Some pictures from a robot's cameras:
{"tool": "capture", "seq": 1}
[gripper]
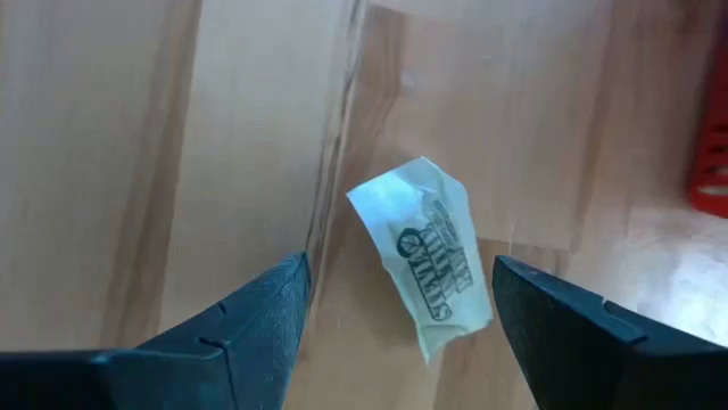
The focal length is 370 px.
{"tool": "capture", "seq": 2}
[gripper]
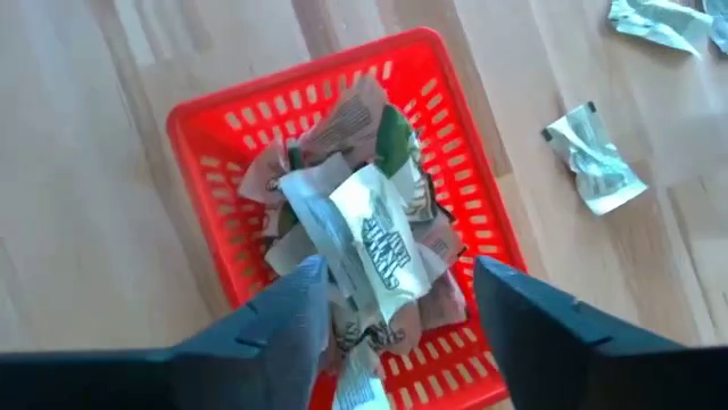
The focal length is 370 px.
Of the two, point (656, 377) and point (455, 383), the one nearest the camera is point (656, 377).
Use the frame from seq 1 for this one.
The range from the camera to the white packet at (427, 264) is 11 cm.
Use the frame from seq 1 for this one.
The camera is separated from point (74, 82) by 9 cm.
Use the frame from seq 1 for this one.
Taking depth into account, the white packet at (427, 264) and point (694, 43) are 13 cm apart.
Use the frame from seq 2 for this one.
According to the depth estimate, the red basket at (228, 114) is 15 cm from the camera.
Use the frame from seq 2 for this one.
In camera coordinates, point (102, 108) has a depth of 19 cm.
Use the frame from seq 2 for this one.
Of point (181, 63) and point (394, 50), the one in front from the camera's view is point (394, 50).
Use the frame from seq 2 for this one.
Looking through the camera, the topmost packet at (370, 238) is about 15 cm away.
